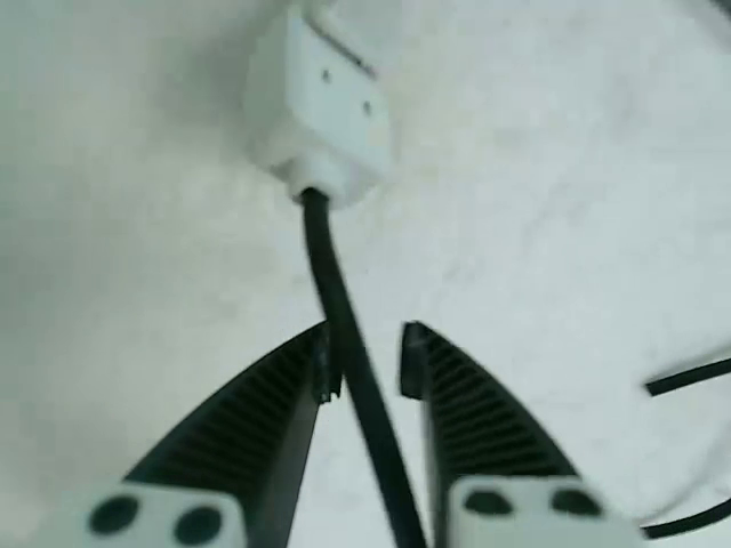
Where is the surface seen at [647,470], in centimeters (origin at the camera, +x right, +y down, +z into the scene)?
(10.9, 7.9, 20.8)

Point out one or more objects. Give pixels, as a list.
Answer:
- black cord (344,301)
- outlet socket (326,109)

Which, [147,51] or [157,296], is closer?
[147,51]

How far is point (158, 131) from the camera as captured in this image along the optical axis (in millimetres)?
154

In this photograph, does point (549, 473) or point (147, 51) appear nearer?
point (549, 473)

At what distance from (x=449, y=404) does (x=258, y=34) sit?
0.115 meters

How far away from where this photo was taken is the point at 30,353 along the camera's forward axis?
17.4 centimetres

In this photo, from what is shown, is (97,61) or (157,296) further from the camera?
(157,296)

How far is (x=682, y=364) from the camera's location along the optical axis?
19.3cm

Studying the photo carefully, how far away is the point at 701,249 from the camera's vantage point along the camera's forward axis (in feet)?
0.586

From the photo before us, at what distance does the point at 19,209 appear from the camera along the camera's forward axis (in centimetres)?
15.8

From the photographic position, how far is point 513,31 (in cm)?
15.3

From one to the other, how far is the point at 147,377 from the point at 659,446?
0.642 ft

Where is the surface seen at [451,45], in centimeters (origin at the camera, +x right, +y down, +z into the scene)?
(2.2, -6.8, 15.3)

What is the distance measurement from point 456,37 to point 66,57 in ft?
0.366

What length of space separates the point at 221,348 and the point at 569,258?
0.124 metres

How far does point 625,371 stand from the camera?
7.56 inches

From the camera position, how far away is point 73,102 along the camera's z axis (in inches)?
5.89
